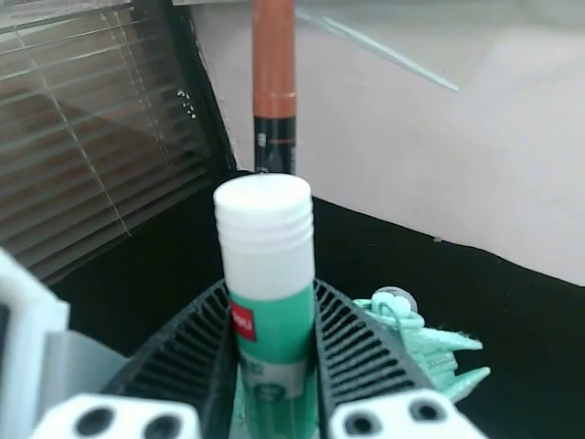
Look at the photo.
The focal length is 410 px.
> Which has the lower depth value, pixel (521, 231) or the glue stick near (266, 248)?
The glue stick near (266, 248) is closer to the camera.
